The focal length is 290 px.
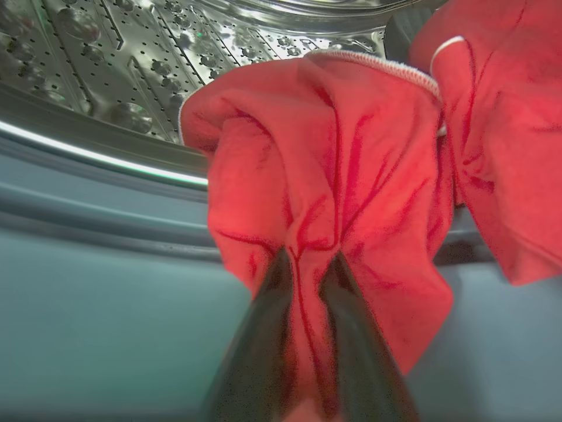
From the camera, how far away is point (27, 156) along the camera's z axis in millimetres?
118

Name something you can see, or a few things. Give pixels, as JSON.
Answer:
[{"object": "red clothes", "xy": [331, 146]}, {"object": "grey gasket", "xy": [79, 193]}]

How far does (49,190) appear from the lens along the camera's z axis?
0.374 ft

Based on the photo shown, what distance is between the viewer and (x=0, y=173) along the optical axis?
0.364ft

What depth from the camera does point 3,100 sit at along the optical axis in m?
0.127

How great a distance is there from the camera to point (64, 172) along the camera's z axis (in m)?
0.118

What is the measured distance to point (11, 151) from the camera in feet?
0.383

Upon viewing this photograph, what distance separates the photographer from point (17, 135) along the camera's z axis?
0.393ft
